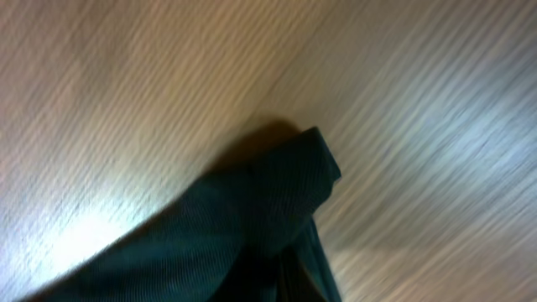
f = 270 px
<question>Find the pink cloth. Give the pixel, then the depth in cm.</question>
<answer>Not in this picture</answer>
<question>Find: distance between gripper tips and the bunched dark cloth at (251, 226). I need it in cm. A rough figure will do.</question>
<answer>~1 cm</answer>
